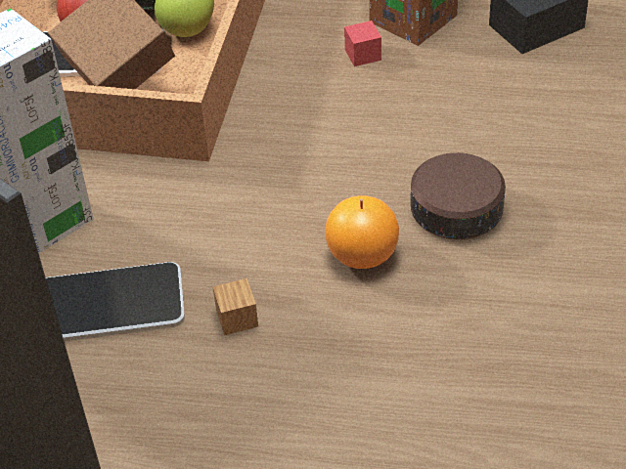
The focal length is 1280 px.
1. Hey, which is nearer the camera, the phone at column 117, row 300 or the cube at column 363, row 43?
the phone
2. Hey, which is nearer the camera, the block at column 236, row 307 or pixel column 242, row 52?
the block at column 236, row 307
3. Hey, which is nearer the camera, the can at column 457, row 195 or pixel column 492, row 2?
the can at column 457, row 195
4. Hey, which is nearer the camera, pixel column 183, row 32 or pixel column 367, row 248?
pixel column 367, row 248
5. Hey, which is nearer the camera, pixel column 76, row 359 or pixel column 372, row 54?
pixel column 76, row 359
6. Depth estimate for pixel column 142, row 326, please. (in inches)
approx. 42.9 inches
